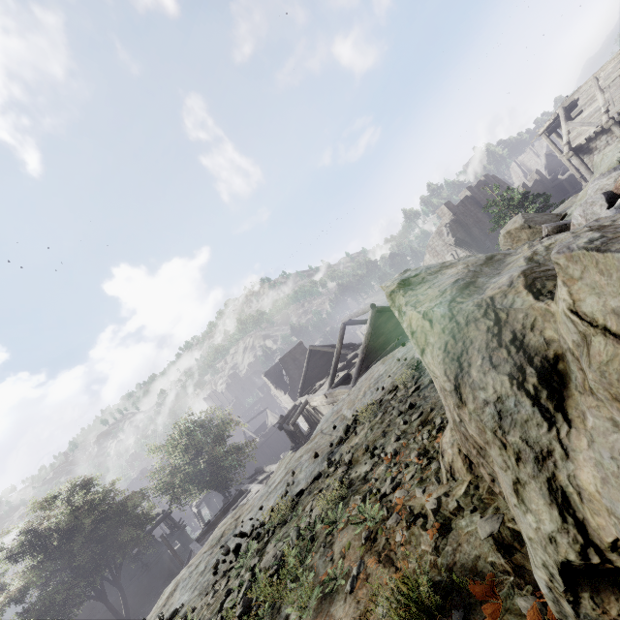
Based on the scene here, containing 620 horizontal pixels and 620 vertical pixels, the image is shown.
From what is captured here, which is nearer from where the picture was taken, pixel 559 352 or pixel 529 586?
pixel 559 352

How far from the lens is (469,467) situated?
7.17 feet

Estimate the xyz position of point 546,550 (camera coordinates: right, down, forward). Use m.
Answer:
(0.82, 0.83, 1.07)

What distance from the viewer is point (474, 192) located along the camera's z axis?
119ft

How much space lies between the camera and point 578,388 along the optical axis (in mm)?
1035

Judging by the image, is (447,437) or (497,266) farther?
(447,437)

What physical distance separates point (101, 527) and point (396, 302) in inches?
1167

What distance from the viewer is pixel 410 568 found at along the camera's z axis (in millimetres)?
1902

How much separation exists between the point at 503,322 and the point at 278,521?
13.2 ft

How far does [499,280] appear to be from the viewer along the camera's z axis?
1460 millimetres

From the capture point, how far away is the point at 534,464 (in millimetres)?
1088

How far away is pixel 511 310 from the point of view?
127 cm

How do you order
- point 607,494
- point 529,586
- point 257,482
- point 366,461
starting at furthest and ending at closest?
point 257,482
point 366,461
point 529,586
point 607,494

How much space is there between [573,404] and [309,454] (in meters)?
5.37

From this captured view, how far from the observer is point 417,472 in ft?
8.80

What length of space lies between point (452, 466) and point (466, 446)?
24.6 inches

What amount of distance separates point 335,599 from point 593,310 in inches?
95.4

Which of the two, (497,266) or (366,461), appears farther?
(366,461)

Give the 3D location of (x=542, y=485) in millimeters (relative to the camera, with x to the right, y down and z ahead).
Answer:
(800, 606, 1068)

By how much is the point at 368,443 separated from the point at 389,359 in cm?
328

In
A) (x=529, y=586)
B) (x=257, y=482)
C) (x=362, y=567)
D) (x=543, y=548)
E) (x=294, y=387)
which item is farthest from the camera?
(x=294, y=387)

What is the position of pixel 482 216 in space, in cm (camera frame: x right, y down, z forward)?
(1989, -1075, 3566)

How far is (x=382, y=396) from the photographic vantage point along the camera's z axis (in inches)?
204
